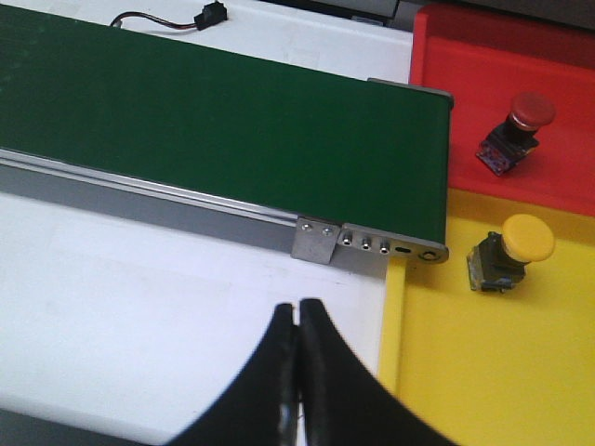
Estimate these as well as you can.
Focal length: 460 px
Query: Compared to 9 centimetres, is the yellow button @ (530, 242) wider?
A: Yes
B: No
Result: B
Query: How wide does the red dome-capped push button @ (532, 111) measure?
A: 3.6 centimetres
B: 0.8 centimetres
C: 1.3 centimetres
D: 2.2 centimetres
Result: A
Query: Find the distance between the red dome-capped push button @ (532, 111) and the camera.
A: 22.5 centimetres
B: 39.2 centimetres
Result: B
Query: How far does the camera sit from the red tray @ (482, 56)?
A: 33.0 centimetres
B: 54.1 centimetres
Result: B
